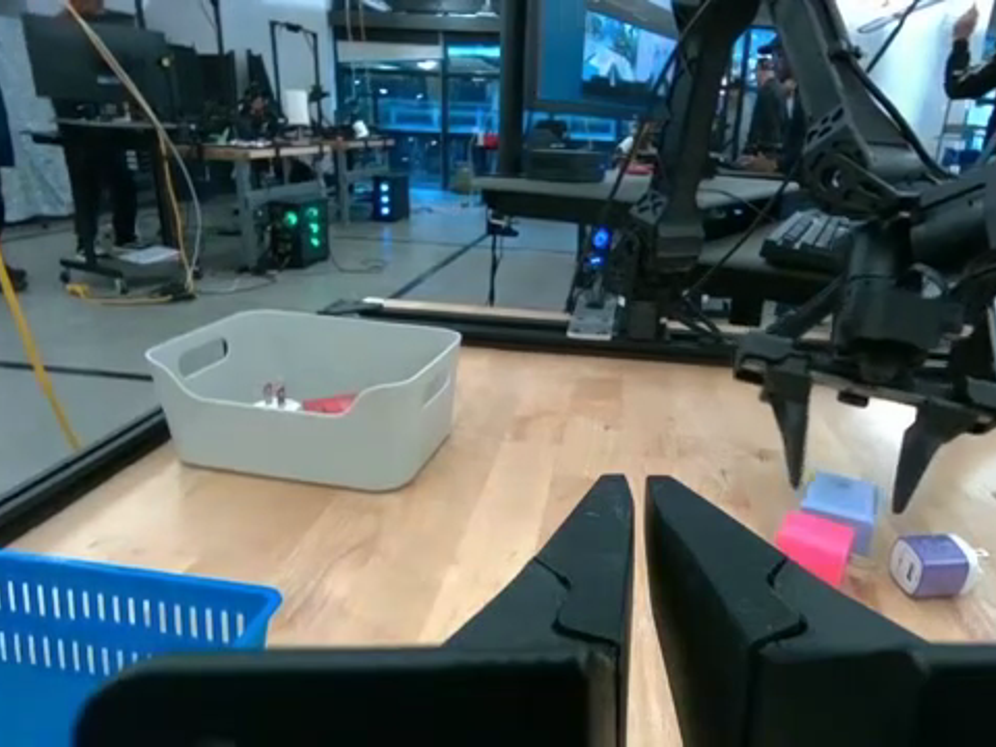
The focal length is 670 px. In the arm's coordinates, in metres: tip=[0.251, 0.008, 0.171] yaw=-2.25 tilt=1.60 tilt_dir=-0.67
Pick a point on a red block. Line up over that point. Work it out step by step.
Red block: at (812, 538)
Where the gripper would land: below the image
Gap right in the image ≈ 0.144 m
Gap up in the image ≈ 0.261 m
Image right, in the arm's axes = (cos(yaw), sin(yaw)) = (cos(-2.25), sin(-2.25)) = (-0.628, -0.778)
Image up, in the arm's axes = (-sin(yaw), cos(yaw)) = (0.778, -0.628)
Move = gap right · image right + gap up · image up = 0.144 · (-0.628, -0.778) + 0.261 · (0.778, -0.628) = (0.113, -0.276) m
New position = tip + move = (0.251, 0.008) + (0.113, -0.276) = (0.364, -0.268) m
Distance to move = √(0.113² + (-0.276)²) = 0.298 m
Already lined up (within 0.02 m)? 0.298 ≥ 0.02, so no
